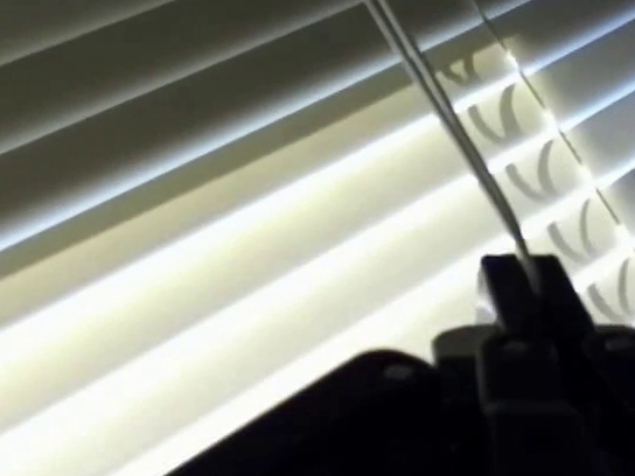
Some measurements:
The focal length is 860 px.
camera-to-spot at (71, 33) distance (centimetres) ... 22.2
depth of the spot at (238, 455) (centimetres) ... 10.4
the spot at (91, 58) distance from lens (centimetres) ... 22.2
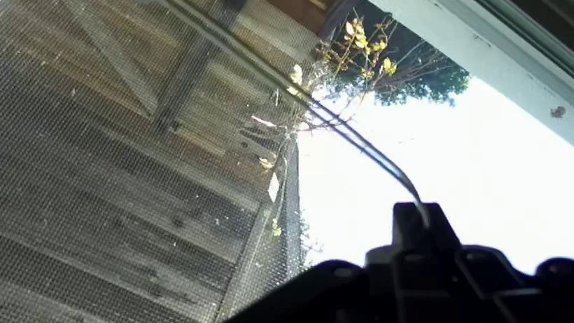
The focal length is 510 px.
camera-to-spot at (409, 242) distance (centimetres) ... 13.7
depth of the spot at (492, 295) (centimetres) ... 10.3
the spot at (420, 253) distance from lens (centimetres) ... 12.7
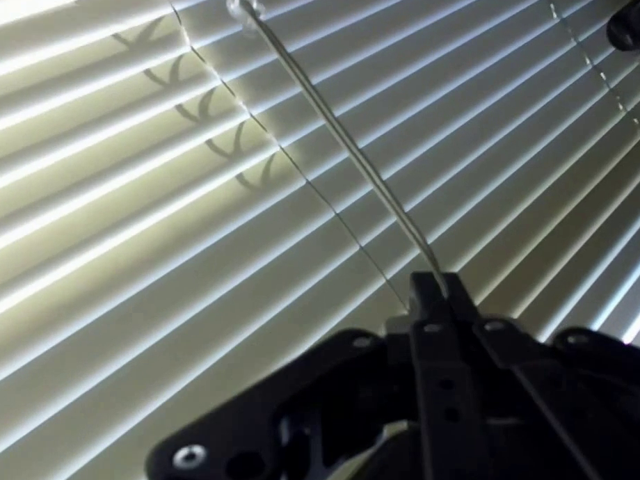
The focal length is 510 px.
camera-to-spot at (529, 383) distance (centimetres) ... 9.5
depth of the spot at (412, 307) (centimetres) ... 15.4
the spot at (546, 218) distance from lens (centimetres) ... 31.2
